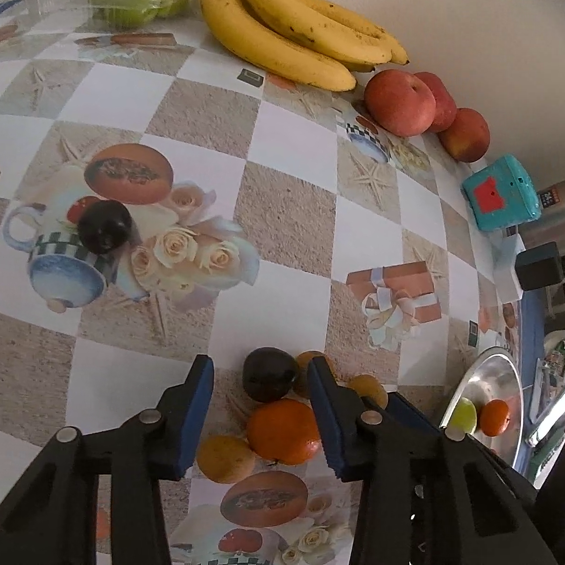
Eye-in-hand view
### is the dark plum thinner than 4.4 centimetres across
Yes

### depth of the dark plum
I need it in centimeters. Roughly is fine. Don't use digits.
Thirteen centimetres

